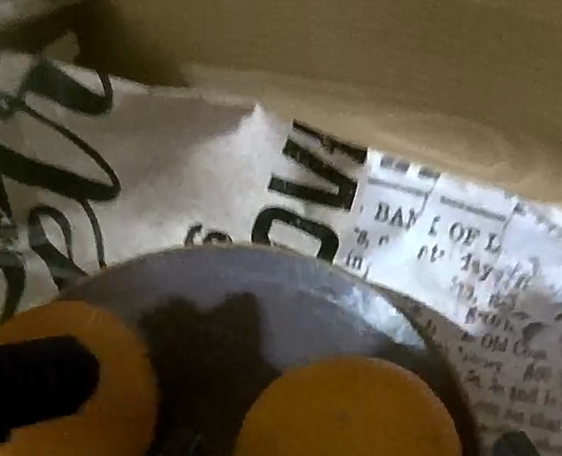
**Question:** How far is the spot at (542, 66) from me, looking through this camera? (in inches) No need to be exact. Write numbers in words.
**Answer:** Seven inches.

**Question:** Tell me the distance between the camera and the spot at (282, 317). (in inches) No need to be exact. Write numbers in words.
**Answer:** Eight inches.

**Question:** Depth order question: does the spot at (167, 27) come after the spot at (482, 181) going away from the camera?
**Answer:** Yep.

